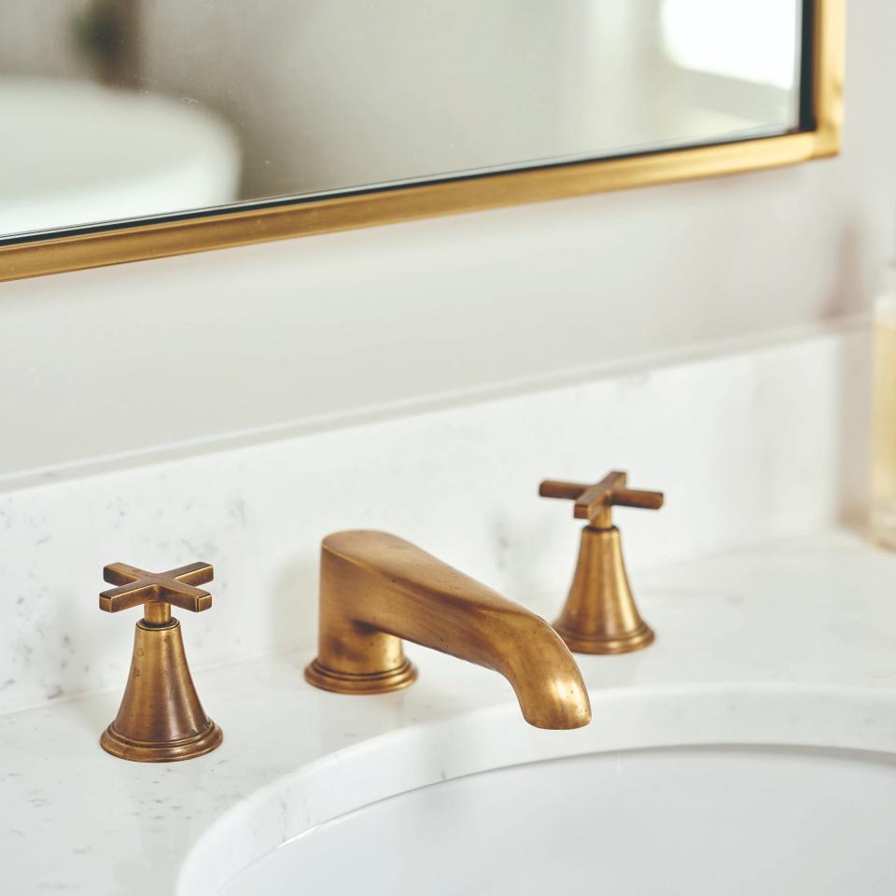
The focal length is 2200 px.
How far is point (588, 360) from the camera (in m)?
1.17
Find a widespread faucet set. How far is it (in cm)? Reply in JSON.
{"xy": [385, 617], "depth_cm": 101.4}
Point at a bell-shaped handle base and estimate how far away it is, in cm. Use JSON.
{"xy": [160, 703], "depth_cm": 97.9}
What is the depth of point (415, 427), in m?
1.09
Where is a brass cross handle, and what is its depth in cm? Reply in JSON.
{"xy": [601, 497], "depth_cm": 106.0}
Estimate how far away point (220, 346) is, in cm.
105.6
